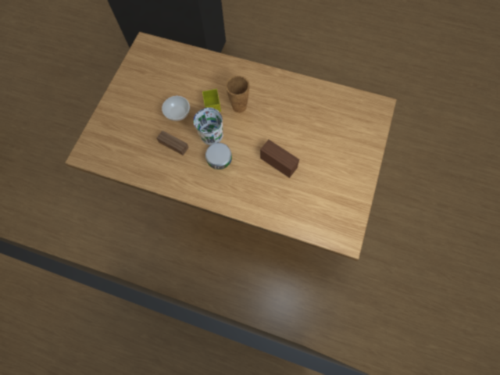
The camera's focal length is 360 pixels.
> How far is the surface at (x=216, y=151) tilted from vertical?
90°
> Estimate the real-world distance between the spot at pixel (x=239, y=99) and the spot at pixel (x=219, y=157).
19.8 centimeters
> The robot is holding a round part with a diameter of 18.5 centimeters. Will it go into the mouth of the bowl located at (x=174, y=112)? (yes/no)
No
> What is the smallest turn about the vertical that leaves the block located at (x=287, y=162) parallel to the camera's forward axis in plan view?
49°
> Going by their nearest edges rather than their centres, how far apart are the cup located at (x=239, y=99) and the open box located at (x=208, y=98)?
3.5 centimeters
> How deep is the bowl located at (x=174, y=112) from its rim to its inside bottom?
3.0 centimeters
